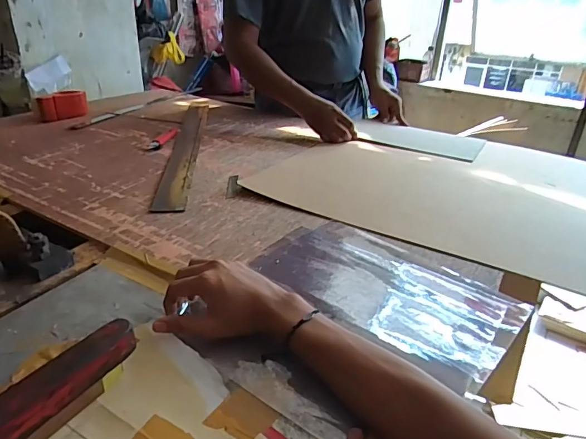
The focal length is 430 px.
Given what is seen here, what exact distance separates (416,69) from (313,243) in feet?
6.77

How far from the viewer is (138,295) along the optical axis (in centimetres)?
52.3

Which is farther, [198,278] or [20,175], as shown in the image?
[20,175]

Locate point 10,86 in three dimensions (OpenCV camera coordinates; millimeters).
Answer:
(-839, -394, 1274)

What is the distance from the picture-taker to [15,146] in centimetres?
91.4

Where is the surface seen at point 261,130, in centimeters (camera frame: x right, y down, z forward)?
(-8.1, -23.0, 110.3)

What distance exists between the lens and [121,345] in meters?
0.38

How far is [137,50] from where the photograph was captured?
5.091 feet

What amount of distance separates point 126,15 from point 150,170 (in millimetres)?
927

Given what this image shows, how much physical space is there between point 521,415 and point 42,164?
1532mm

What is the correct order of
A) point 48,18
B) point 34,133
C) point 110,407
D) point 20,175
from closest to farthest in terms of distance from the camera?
point 110,407 < point 20,175 < point 34,133 < point 48,18

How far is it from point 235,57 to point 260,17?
0.12m

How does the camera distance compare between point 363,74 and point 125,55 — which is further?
point 125,55

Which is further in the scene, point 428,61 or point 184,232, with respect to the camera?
point 428,61

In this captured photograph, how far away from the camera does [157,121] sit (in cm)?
111.5

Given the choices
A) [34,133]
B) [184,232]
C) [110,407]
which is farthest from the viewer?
[34,133]

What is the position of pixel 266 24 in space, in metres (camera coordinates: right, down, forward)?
(-0.071, -0.523, 1.153)

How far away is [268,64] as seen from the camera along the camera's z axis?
1094mm

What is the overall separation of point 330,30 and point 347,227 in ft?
2.32

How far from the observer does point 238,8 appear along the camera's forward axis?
3.505 feet

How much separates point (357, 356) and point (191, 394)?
0.522 feet

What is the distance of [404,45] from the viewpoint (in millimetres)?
2383

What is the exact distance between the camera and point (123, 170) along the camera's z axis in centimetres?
83.6
